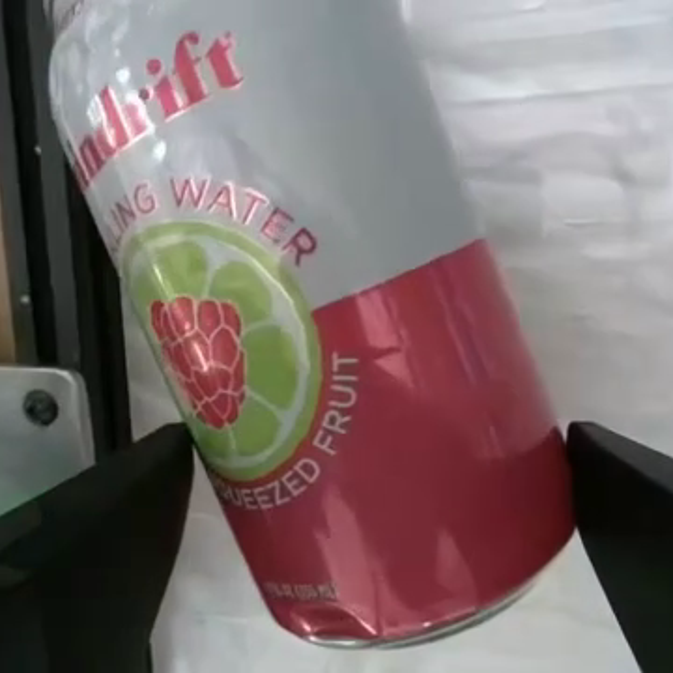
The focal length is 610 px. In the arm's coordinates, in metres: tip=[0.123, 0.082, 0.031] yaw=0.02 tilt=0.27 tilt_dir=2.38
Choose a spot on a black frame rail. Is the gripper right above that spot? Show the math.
Black frame rail: at (49, 223)
Where the gripper would land: (371, 448)
Gap right in the image ≈ -0.085 m
Gap up in the image ≈ 0.042 m
Image right, in the arm's axes = (cos(yaw), sin(yaw)) = (cos(0.02), sin(0.02)) = (1.000, 0.020)
Image up, in the arm's axes = (-sin(yaw), cos(yaw)) = (-0.020, 1.000)
Move = gap right × image right + gap up × image up = -0.085 × (1.000, 0.020) + 0.042 × (-0.020, 1.000) = (-0.086, 0.040) m
Goal = tip + move = (0.123, 0.082) + (-0.086, 0.040) = (0.037, 0.122) m
Length of the move = √((-0.086)² + 0.040²) = 0.095 m
Lined up (within 0.02 m)? 0.095 ≥ 0.02, so no
